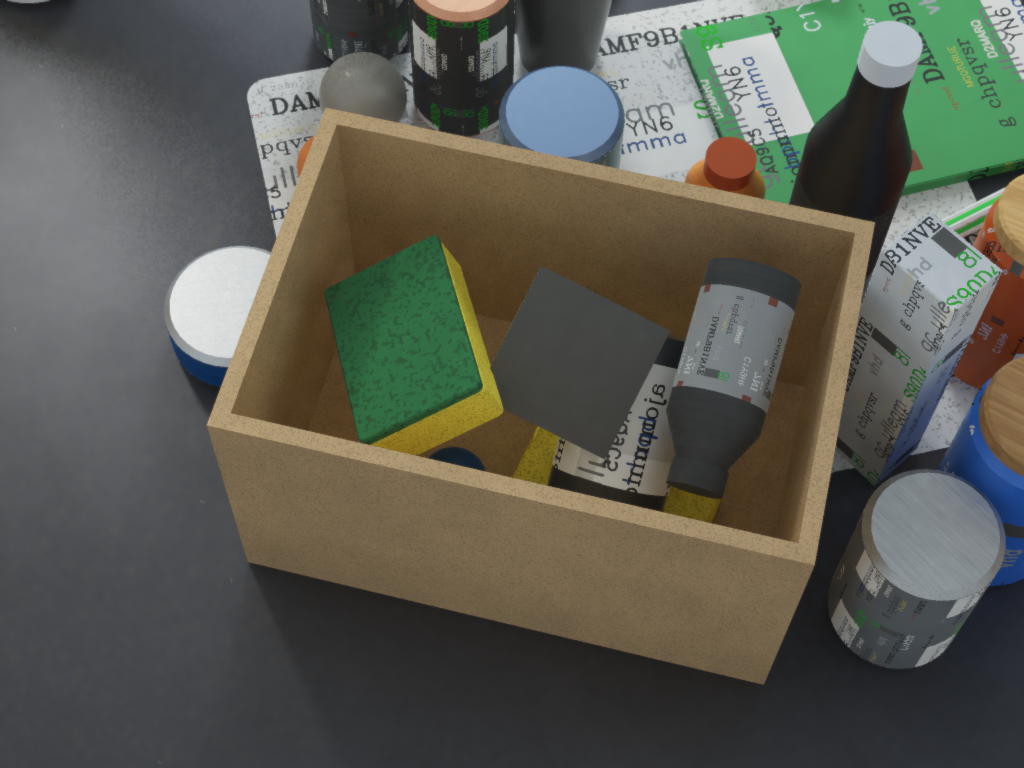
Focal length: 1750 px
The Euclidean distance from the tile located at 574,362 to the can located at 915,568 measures 20.3 cm.
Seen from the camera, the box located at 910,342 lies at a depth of 90.4 cm.
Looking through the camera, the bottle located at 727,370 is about 88.3 cm away.
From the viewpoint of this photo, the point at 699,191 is 92.4 cm away.
